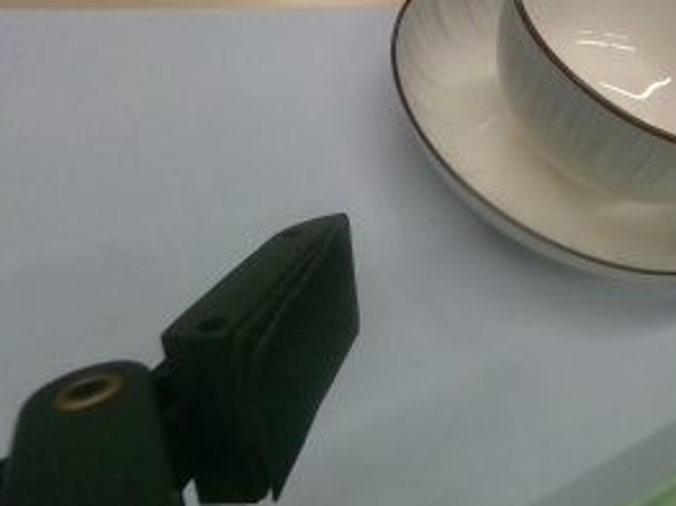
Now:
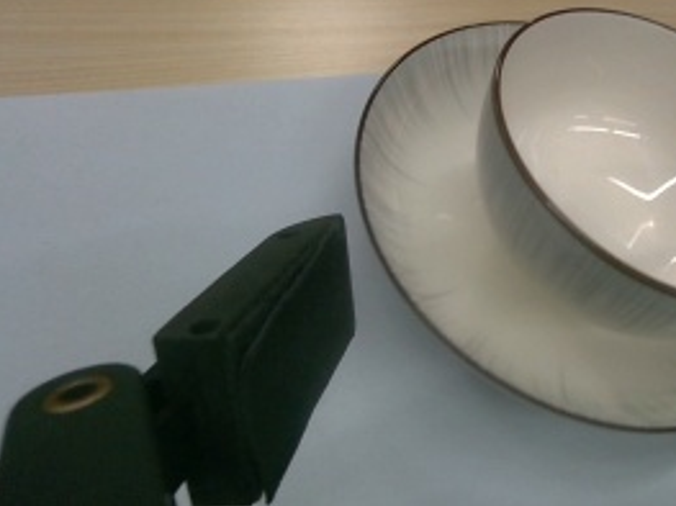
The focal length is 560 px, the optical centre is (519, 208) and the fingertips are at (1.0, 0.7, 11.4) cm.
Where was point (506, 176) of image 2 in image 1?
[525, 54]
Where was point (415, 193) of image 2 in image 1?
[442, 97]
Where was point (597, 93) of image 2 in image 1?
[597, 12]
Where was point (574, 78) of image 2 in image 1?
out of view
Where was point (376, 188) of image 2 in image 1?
[411, 88]
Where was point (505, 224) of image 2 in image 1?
[523, 106]
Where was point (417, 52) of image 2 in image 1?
out of view
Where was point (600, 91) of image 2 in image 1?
[599, 10]
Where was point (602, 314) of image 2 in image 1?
[608, 170]
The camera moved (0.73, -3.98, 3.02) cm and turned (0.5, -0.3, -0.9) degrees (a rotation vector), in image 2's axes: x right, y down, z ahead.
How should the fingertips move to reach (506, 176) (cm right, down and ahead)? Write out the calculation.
In image 1: (525, 54)
Lens distortion: small
Without the rotation = (525, 54) rotated by (-0.5, 0.3, 0.9) degrees = (530, 59)
Parallax in y = 59 - 176 = -117 px
Pixels from centre = 59 - 208 = -149 px
Depth = (focal length · move down - pixels from centre · move ahead) / parallax = (560 · (-3.98) - (-149) · 3.02) / (-117) = (-2228.8 - (-449.98)) / (-117) = -1778.82 / (-117) = 15.2 cm
Right of the camera = (x - centre x) · depth / focal length = (506 - 519) · 15.2 / 560 = -0.4 cm
Down from the camera = (y - centre y) · depth / focal length = (176 - 208) · 15.2 / 560 = -0.9 cm
Offset = (right, down, depth) - fingertips = (-0.4, -0.9, 15.2) - (1.0, 0.7, 11.4) = (-1.4, -1.6, 3.8) cm
Between the fingers? no
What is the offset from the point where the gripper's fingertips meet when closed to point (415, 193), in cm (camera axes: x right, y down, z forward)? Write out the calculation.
In image 1: (442, 97)
Lens distortion: small
Without the rotation = (442, 97) rotated by (-0.5, 0.3, 0.9) degrees = (447, 101)
Parallax in y = 101 - 193 = -92 px
Pixels from centre = 101 - 208 = -107 px
Depth = (focal length · move down - pixels from centre · move ahead) / parallax = (560 · (-3.98) - (-107) · 3.02) / (-92) = (-2228.8 - (-323.14)) / (-92) = -1905.66 / (-92) = 20.7 cm
Right of the camera = (x - centre x) · depth / focal length = (415 - 519) · 20.7 / 560 = -3.8 cm
Down from the camera = (y - centre y) · depth / focal length = (193 - 208) · 20.7 / 560 = -0.6 cm
Offset = (right, down, depth) - fingertips = (-3.8, -0.6, 20.7) - (1.0, 0.7, 11.4) = (-4.8, -1.3, 9.3) cm
Between the fingers? no
